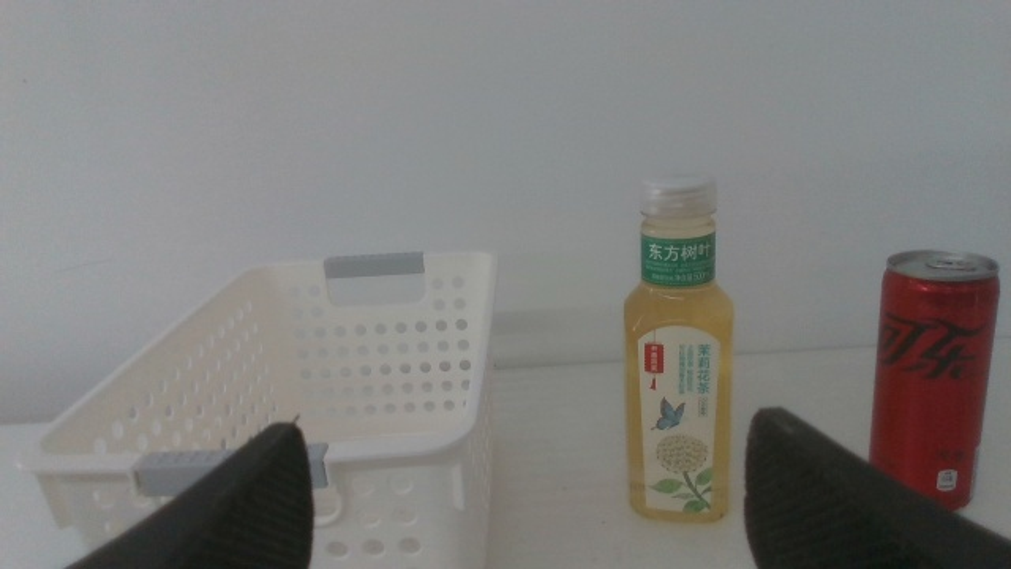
### how far away is the can @ 935,372 from the tea bottle @ 676,380
Answer in cm.
About 13.3 centimeters

### In the real world, how wide is the tea bottle @ 676,380 (cm)?
About 5.6 centimeters

### At what distance from the camera does the can @ 935,372 appear (cm)?
About 37.5 centimeters

### What's the distance from my viewpoint to the tea bottle @ 676,380 (cm)?
About 39.0 centimeters

